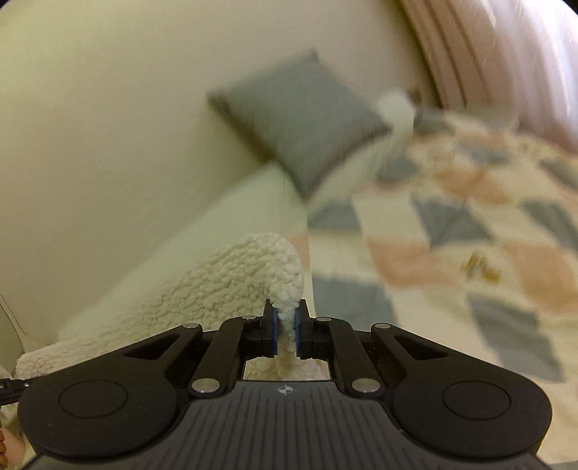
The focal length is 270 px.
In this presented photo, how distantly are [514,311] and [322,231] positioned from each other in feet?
1.23

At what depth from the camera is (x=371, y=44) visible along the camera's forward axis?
3.059ft

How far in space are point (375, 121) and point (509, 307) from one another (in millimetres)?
663

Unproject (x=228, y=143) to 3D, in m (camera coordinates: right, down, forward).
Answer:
(-0.180, -0.312, 0.769)

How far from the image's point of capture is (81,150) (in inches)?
21.94

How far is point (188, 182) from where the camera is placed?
0.74m

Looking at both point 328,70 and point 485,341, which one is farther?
point 328,70

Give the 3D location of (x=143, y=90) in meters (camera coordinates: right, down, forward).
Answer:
(-0.419, -0.448, 0.605)

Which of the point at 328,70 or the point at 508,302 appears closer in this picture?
the point at 508,302

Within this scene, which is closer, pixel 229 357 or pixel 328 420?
pixel 328 420

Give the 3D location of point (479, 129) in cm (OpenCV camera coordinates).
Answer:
(51.9, -31.4, 54.4)

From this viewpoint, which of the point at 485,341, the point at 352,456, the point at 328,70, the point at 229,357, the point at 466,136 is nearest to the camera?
the point at 352,456

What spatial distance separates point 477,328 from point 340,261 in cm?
24.6

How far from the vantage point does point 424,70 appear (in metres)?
1.14

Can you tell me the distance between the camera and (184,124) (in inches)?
27.20

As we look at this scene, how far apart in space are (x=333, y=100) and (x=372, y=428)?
0.79m

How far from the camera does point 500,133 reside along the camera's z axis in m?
0.50

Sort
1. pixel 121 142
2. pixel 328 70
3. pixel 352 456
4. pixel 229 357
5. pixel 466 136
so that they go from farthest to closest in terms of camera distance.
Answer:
pixel 328 70, pixel 121 142, pixel 466 136, pixel 229 357, pixel 352 456

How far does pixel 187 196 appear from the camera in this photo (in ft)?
2.44

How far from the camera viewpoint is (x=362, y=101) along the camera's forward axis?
715mm

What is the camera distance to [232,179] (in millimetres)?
798

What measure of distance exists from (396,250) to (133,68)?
835 millimetres

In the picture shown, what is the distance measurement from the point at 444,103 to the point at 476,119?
793 millimetres
